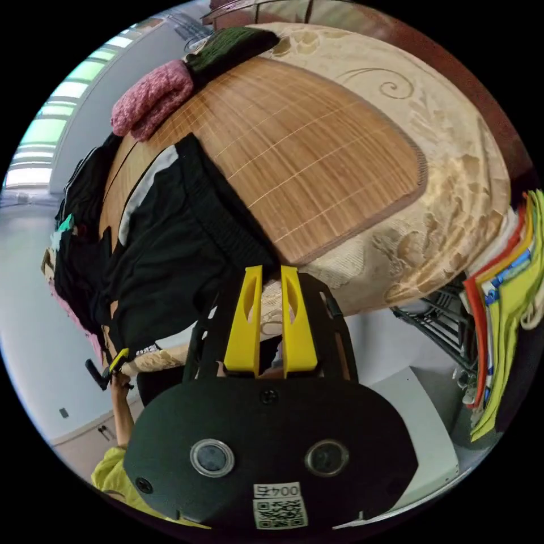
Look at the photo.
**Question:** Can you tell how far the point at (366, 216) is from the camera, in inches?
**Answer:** 7.6 inches.

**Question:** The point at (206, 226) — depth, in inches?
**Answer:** 9.9 inches.

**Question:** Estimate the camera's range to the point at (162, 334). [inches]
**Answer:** 13.5 inches.

